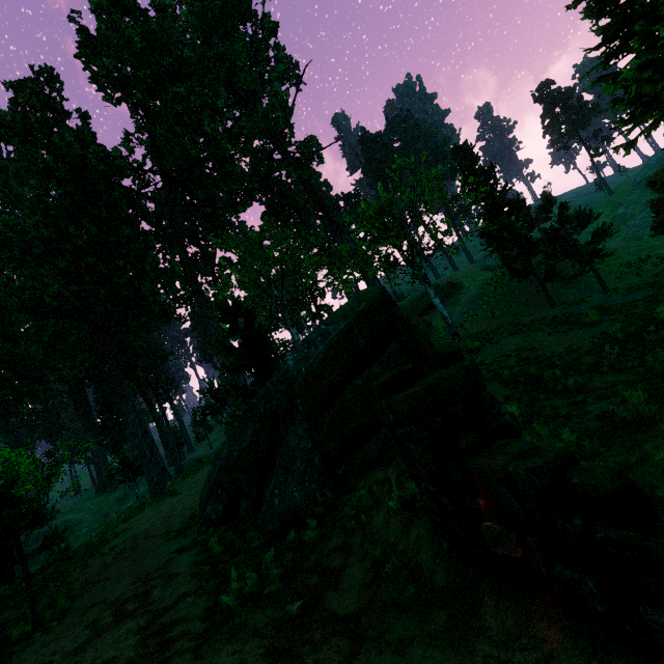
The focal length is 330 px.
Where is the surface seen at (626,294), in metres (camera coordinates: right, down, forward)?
(12.89, -1.66, 14.55)

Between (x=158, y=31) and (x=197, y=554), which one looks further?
(x=158, y=31)

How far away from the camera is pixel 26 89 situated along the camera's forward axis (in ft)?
91.8

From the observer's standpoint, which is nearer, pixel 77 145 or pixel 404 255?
pixel 404 255

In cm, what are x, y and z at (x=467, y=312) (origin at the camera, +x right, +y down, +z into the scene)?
(1319, -187, 3234)

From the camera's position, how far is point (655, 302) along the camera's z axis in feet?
39.3

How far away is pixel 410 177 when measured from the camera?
805 inches

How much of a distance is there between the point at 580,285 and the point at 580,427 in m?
31.1

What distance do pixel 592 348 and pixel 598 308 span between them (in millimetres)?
4947

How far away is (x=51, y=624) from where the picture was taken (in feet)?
25.3

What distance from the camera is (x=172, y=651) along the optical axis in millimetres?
4754

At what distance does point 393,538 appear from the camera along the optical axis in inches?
197

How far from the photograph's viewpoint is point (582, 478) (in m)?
2.18

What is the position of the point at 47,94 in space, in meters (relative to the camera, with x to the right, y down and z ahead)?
(-24.50, -20.40, 28.56)

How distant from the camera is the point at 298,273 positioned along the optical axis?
125 ft

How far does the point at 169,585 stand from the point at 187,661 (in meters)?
2.98

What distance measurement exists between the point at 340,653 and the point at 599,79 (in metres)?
18.1

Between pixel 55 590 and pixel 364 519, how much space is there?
11123 millimetres

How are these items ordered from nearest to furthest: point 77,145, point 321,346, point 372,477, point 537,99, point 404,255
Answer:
1. point 372,477
2. point 321,346
3. point 404,255
4. point 77,145
5. point 537,99

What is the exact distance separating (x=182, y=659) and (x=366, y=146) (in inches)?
2572

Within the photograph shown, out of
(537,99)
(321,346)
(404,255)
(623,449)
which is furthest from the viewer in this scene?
(537,99)

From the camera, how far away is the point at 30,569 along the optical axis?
2755cm

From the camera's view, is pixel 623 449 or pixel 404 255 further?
pixel 404 255
